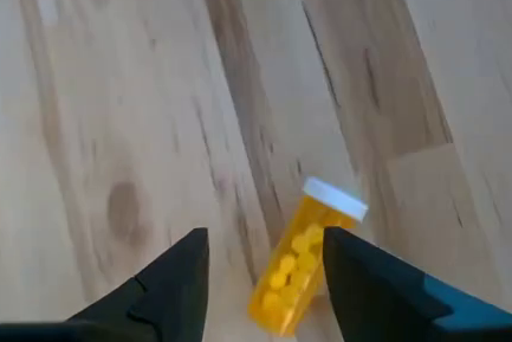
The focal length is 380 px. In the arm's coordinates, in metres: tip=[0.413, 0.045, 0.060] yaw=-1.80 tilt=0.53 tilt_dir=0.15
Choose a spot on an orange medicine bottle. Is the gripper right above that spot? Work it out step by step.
Orange medicine bottle: pixel (305, 258)
Where the gripper would land: (287, 237)
Offset right in the image ~ 0.007 m
Offset up in the image ~ -0.009 m
Image right, in the arm's axes = (cos(yaw), sin(yaw)) = (cos(-1.80), sin(-1.80)) = (-0.227, -0.974)
Image up, in the arm's axes = (-sin(yaw), cos(yaw)) = (0.974, -0.227)
Move = offset right * image right + offset up * image up = 0.007 * (-0.227, -0.974) + (-0.009) * (0.974, -0.227) = (-0.010, -0.005) m
Goal = tip + move = (0.413, 0.045) + (-0.010, -0.005) = (0.403, 0.040) m
Distance to move = sqrt((-0.010)**2 + (-0.005)**2) = 0.011 m
Lined up (within 0.02 m)? 0.011 < 0.02, so yes
